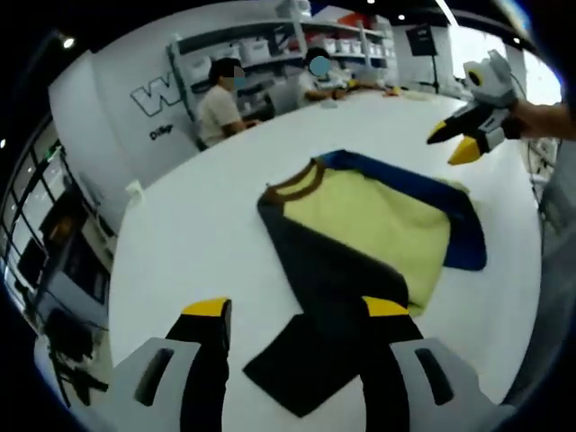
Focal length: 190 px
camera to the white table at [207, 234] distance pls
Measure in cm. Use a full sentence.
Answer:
From the lens, the white table at [207, 234] is about 34.5 centimeters away.
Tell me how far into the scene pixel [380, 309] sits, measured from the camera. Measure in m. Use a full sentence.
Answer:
Relative to the camera, pixel [380, 309] sits at a depth of 0.086 meters.
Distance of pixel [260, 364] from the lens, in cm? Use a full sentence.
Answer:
The range from the camera to pixel [260, 364] is 15.9 centimeters.
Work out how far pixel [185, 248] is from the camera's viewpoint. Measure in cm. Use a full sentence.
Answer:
Pixel [185, 248] lies at roughly 32.7 centimeters from the camera.
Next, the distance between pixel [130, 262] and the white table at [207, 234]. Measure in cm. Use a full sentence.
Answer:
The Euclidean distance from pixel [130, 262] to the white table at [207, 234] measures 24.6 centimeters.
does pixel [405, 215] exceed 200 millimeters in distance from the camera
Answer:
yes
